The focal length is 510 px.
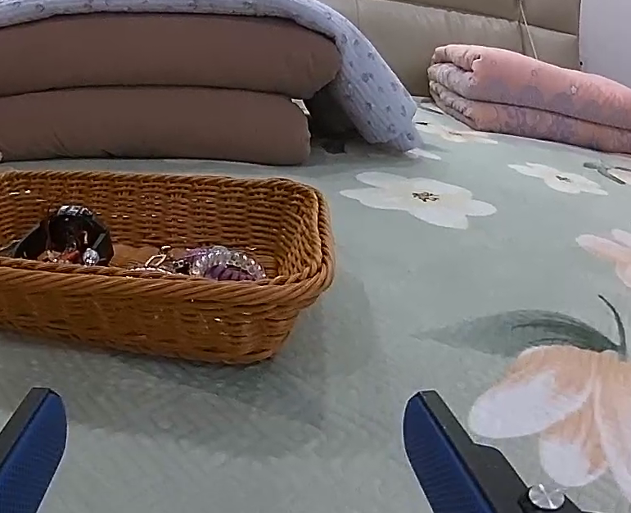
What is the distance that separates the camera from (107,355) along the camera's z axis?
27.3 centimetres

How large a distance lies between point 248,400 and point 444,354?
0.428 ft

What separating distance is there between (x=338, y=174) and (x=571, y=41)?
1.61 m

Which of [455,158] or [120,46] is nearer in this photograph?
[120,46]

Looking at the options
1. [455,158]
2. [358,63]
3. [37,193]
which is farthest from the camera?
[455,158]

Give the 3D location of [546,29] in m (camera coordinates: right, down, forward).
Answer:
(0.931, -0.870, 1.678)

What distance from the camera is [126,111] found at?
65.5 cm

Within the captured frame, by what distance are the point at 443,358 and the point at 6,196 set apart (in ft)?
1.23

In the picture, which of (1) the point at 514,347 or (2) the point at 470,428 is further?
(1) the point at 514,347

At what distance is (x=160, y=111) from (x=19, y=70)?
0.755 ft

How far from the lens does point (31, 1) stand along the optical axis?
1.907 ft

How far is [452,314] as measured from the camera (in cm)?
35.8

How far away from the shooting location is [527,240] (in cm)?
51.4

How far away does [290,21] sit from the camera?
681mm

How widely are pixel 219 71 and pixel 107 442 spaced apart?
582 mm

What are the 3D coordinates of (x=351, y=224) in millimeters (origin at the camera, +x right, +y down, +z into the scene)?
(37, -33, 509)

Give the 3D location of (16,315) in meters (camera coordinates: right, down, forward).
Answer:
(-0.179, 0.036, 0.265)

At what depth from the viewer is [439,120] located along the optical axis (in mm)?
1311

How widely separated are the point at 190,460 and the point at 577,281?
381 millimetres

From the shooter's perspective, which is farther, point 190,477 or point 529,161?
point 529,161

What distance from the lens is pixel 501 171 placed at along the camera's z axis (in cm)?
81.4

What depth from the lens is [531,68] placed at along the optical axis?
1.20 m

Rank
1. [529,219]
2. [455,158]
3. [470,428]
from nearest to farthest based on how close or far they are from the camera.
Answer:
[470,428]
[529,219]
[455,158]
